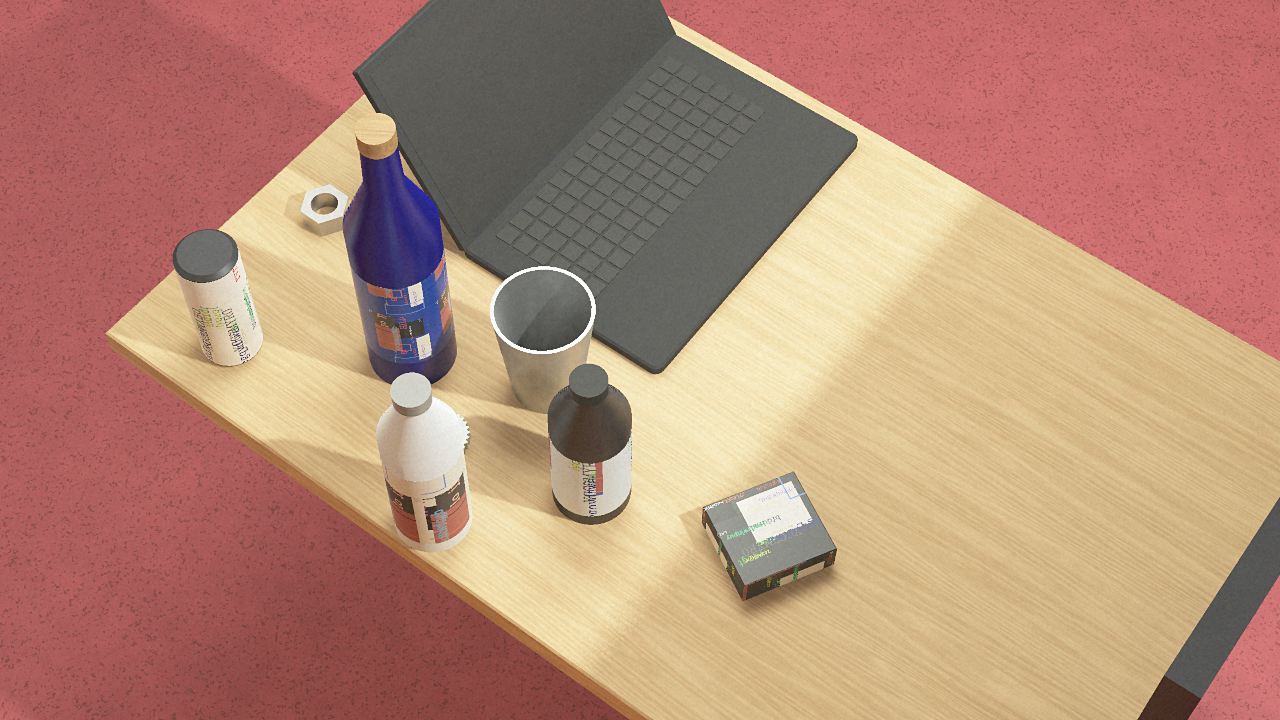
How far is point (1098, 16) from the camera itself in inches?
106.91

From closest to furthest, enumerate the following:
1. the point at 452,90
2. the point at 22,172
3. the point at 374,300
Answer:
the point at 374,300, the point at 452,90, the point at 22,172

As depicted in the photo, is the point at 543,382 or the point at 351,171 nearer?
the point at 543,382

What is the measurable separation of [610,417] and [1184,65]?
1.513 m

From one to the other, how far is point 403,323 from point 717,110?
0.408 meters

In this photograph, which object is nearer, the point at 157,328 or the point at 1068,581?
the point at 1068,581

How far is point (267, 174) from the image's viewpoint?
255.2cm

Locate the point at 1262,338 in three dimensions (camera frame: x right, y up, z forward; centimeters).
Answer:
(78.9, 2.7, 242.4)

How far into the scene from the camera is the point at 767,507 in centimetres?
153.9

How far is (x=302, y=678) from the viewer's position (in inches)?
85.30

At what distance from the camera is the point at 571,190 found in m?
1.729

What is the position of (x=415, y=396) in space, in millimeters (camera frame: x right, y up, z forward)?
(-164, -27, 1392)

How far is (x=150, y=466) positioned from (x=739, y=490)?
99.6 cm

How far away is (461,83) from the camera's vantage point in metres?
1.660

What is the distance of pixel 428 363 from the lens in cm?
160.5

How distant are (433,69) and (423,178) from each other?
9.3cm

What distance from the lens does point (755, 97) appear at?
70.48 inches
